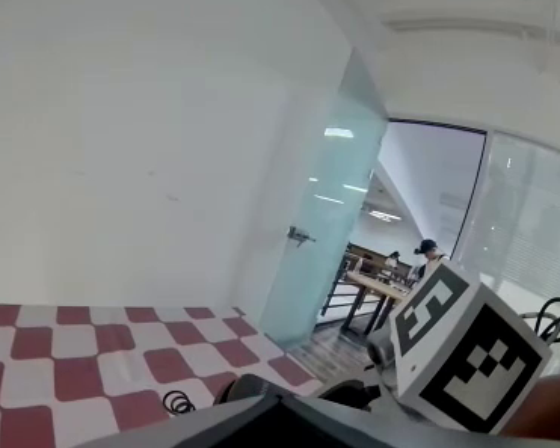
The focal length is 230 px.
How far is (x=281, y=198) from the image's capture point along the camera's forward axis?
1450 mm

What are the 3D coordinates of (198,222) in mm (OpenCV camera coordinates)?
(-401, -17, 1106)

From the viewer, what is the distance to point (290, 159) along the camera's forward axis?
4.664 feet

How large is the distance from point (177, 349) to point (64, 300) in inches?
31.31

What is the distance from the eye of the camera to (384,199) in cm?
393.4

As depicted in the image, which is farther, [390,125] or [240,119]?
[390,125]

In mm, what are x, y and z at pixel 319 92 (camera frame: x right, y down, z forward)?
(249, -862, 1453)

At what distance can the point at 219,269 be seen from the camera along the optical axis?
1.25 metres

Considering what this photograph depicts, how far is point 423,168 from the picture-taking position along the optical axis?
2877 millimetres

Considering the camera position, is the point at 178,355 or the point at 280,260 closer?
the point at 178,355

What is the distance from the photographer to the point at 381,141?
2063 mm

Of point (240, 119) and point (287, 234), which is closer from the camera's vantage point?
point (240, 119)

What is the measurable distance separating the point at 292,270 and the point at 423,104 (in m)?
1.93

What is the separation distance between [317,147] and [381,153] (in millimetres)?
1539

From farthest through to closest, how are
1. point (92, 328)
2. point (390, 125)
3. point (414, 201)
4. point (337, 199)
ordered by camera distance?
1. point (414, 201)
2. point (390, 125)
3. point (337, 199)
4. point (92, 328)

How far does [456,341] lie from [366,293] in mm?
2966

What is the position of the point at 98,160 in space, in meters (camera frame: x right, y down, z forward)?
(-0.672, -0.275, 0.749)

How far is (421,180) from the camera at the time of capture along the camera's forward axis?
3.17 meters

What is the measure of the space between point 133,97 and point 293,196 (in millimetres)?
978

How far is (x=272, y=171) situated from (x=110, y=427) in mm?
1331

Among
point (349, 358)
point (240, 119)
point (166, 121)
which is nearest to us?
point (166, 121)

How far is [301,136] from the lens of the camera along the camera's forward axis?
143.5cm

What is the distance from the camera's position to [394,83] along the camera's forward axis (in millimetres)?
2082
